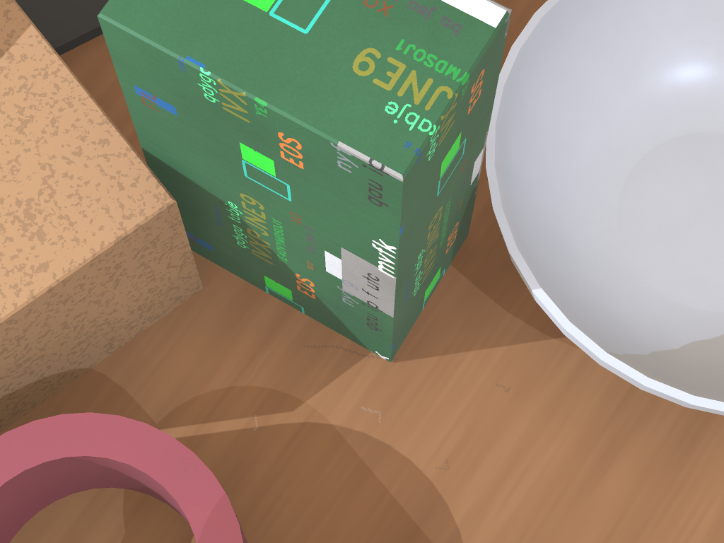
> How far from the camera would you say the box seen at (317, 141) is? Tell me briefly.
The camera is 36.0 cm from the box seen at (317, 141).
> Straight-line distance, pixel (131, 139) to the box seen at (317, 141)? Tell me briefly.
That's roughly 18.7 cm.
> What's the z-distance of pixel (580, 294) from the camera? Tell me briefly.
49.2 cm or so.
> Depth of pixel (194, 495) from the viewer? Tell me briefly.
Around 43.5 cm.
